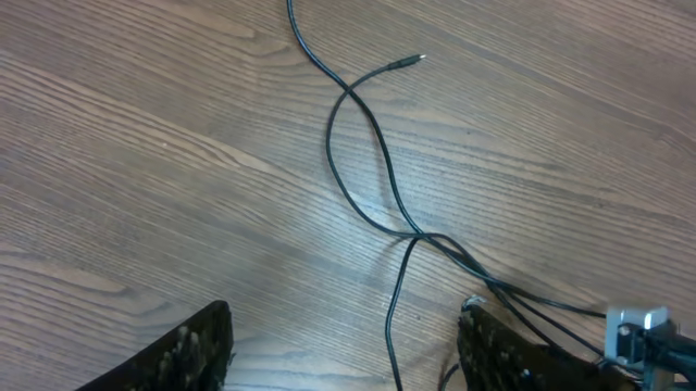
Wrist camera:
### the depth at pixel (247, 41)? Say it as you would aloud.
Fourteen inches.

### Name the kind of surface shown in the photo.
A brown wood-grain surface

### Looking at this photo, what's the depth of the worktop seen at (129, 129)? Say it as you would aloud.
Fourteen inches.

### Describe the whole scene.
Several black cables cross one another on a brown wood-grain surface, and one ends in a small connector with a metal tip. Two dark gripper fingers reach in from the bottom edge. A silvery-grey and black device is partly visible at the lower right.

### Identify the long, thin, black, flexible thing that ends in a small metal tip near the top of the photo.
It is a black cable with a small connector at its end.

